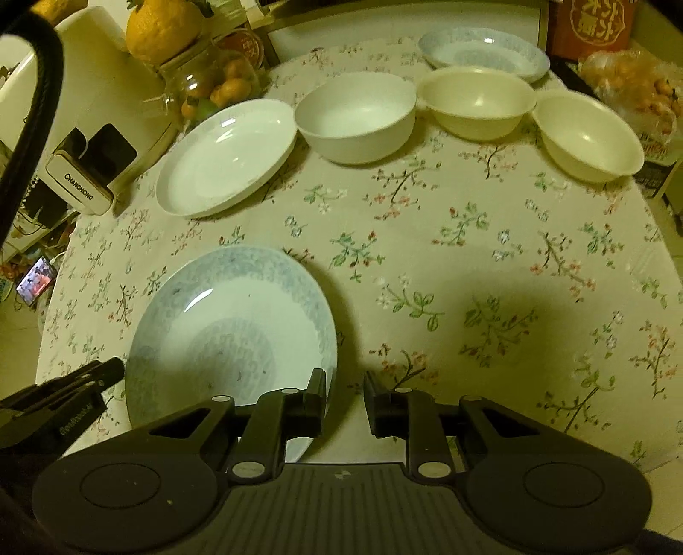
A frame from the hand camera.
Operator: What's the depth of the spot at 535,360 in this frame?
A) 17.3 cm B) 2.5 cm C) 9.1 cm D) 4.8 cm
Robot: A
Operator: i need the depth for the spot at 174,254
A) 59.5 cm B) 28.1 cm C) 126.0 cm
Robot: B
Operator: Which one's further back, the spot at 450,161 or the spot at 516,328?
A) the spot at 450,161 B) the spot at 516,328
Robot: A
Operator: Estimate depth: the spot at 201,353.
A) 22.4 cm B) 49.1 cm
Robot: A
